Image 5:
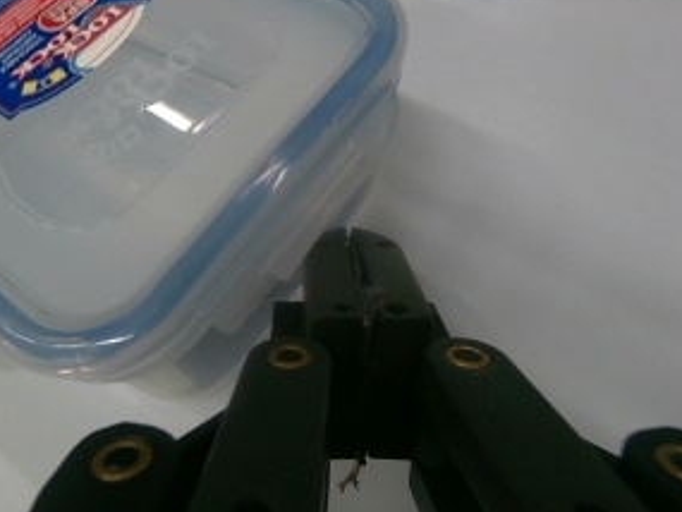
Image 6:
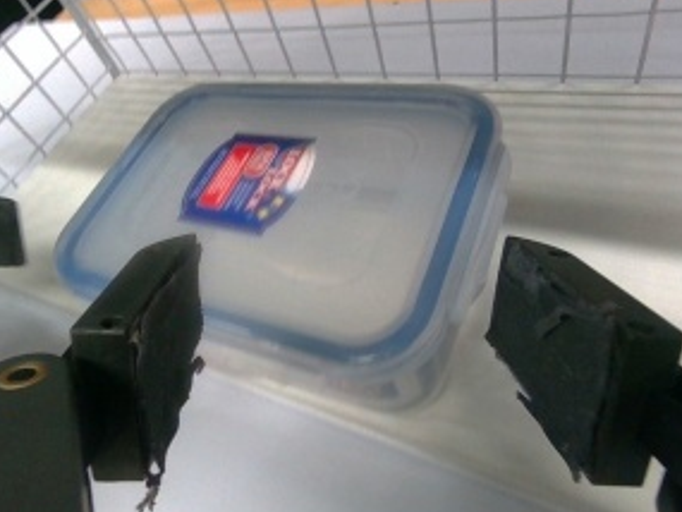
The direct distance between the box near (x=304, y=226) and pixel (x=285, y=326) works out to three centimetres.
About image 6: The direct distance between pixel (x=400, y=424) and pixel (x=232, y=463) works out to six centimetres.
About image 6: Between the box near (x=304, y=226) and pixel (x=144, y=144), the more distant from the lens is pixel (x=144, y=144).
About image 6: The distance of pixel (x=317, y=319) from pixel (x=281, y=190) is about four centimetres.
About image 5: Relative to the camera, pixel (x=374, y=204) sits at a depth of fourteen centimetres.
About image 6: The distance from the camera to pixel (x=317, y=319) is twelve centimetres.
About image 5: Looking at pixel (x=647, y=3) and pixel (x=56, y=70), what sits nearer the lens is pixel (x=56, y=70).
